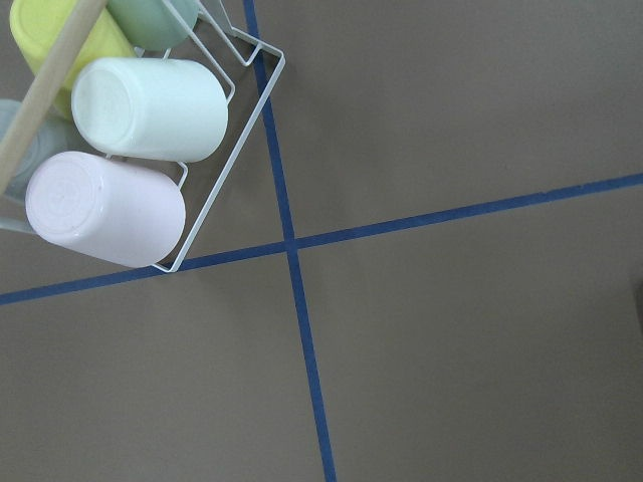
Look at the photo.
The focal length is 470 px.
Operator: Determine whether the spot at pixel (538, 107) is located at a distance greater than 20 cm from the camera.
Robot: Yes
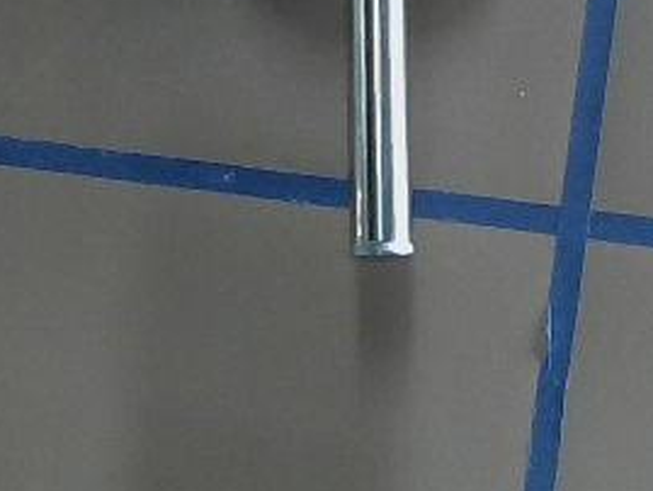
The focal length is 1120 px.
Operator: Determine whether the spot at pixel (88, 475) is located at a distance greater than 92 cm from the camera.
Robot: No
